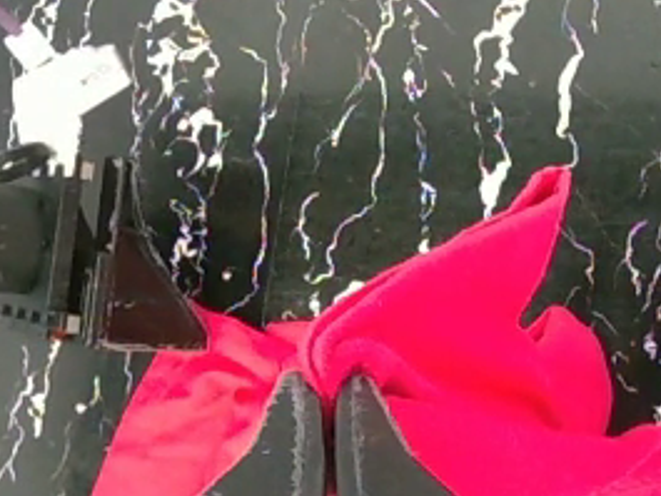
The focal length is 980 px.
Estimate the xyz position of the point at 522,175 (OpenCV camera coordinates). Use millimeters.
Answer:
(109, -41, 556)

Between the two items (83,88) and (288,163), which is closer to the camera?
(83,88)

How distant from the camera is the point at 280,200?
59.8 centimetres

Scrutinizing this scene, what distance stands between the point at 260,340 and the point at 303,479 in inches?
18.36

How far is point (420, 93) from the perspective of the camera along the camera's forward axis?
1.913 feet

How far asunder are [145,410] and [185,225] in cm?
11.6

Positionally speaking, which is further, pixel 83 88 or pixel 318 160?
pixel 318 160

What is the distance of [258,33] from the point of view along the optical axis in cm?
62.3

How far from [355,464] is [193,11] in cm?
57.1

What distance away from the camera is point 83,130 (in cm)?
64.9

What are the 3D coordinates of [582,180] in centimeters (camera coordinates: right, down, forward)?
(14.0, -3.7, 54.5)

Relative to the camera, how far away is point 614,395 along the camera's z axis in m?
0.519

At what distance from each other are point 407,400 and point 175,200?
18.33 inches

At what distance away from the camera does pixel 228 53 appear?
0.627m

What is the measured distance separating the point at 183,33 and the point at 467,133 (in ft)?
0.665

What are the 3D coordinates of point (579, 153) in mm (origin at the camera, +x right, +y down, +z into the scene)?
(140, -53, 548)

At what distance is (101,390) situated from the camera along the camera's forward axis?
61.2cm

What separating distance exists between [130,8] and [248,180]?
15.2cm

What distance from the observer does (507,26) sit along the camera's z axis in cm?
57.4

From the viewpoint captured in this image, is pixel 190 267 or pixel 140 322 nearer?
pixel 140 322

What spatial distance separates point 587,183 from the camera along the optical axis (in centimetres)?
54.3
